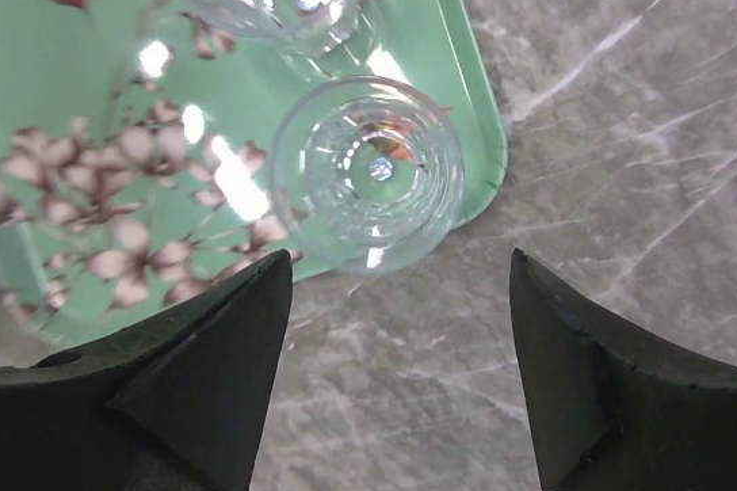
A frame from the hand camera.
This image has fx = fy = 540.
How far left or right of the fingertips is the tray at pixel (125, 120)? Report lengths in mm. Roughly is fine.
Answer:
left by 170 mm
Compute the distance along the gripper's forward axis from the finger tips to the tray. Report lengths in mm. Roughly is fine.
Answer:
156 mm
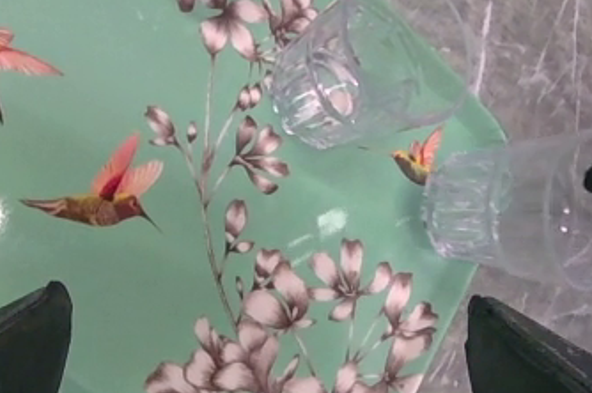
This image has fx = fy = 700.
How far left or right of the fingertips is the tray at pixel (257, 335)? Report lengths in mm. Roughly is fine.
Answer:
left by 15 mm
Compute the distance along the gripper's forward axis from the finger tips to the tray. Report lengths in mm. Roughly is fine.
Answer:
114 mm
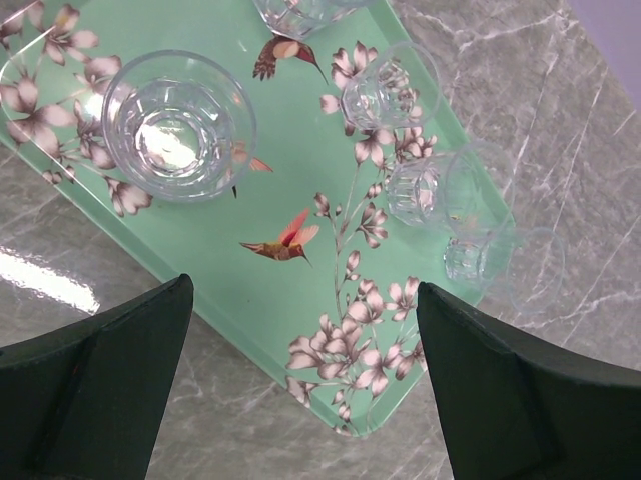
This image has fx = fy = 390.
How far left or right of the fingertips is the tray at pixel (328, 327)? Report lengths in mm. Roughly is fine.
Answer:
right by 13 mm
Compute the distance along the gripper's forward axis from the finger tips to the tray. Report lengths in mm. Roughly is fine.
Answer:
96 mm
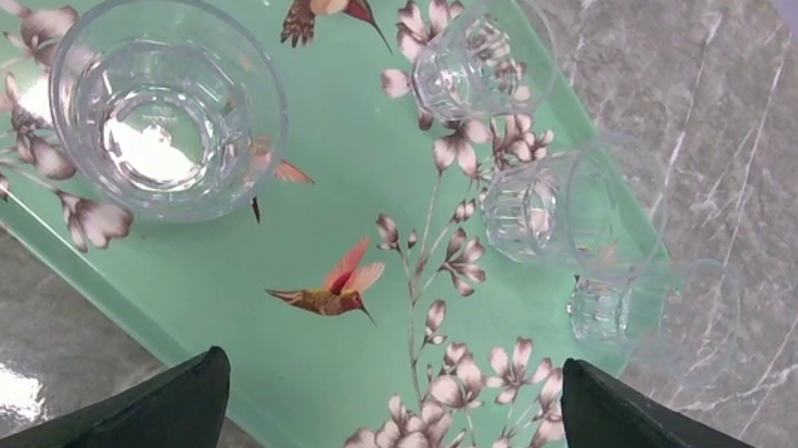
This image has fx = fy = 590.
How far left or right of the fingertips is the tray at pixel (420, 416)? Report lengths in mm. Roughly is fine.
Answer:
right by 7 mm
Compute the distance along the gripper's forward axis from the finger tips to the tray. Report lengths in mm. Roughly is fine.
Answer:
105 mm
